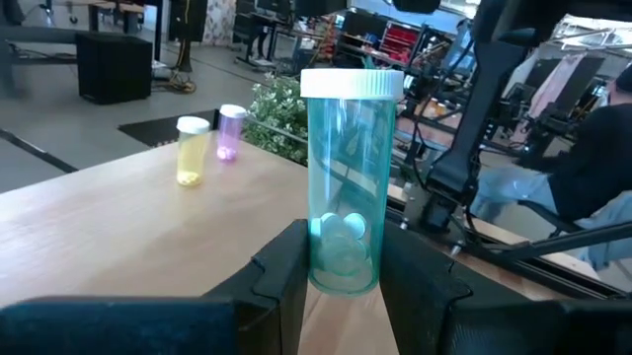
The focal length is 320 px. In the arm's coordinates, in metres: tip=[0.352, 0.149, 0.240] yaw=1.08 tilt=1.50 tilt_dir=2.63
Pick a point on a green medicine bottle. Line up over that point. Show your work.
Green medicine bottle: at (346, 177)
Going straight down, the gripper lands: below the picture
Error right in the picture: about -0.009 m
Error up in the picture: about -0.014 m (measured in the arm's xy plane; from this camera angle, the point appears above the landing spot)
Picture right, in the arm's axes = (cos(yaw), sin(yaw)) = (cos(1.08), sin(1.08)) = (0.471, 0.882)
Picture up, in the arm's axes = (-sin(yaw), cos(yaw)) = (-0.882, 0.471)
Move = error right * picture right + error up * picture up = -0.009 * (0.471, 0.882) + (-0.014) * (-0.882, 0.471) = (0.008, -0.015) m
New position = tip + move = (0.352, 0.149) + (0.008, -0.015) = (0.360, 0.134) m
Distance to move = sqrt(0.008^2 + (-0.015)^2) = 0.017 m
Lined up to begin with (within 0.02 m)? 0.017 < 0.02, so yes
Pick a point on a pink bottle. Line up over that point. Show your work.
Pink bottle: at (230, 132)
Going straight down, the gripper lands: below the picture
Error right in the picture: about -0.096 m
Error up in the picture: about 0.257 m
Picture right, in the arm's axes = (cos(yaw), sin(yaw)) = (cos(1.08), sin(1.08)) = (0.471, 0.882)
Picture up, in the arm's axes = (-sin(yaw), cos(yaw)) = (-0.882, 0.471)
Move = error right * picture right + error up * picture up = -0.096 * (0.471, 0.882) + 0.257 * (-0.882, 0.471) = (-0.272, 0.036) m
New position = tip + move = (0.352, 0.149) + (-0.272, 0.036) = (0.080, 0.185) m
Distance to move = sqrt((-0.272)^2 + 0.036^2) = 0.274 m
Lined up to begin with (within 0.02 m)? 0.274 >= 0.02, so no
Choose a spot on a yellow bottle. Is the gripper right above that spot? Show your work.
Yellow bottle: at (192, 149)
Going straight down, the gripper lands: below the picture
Error right in the picture: about -0.114 m
Error up in the picture: about 0.186 m
Picture right, in the arm's axes = (cos(yaw), sin(yaw)) = (cos(1.08), sin(1.08)) = (0.471, 0.882)
Picture up, in the arm's axes = (-sin(yaw), cos(yaw)) = (-0.882, 0.471)
Move = error right * picture right + error up * picture up = -0.114 * (0.471, 0.882) + 0.186 * (-0.882, 0.471) = (-0.218, -0.013) m
New position = tip + move = (0.352, 0.149) + (-0.218, -0.013) = (0.134, 0.136) m
Distance to move = sqrt((-0.218)^2 + (-0.013)^2) = 0.218 m
Lined up (within 0.02 m)? 0.218 >= 0.02, so no
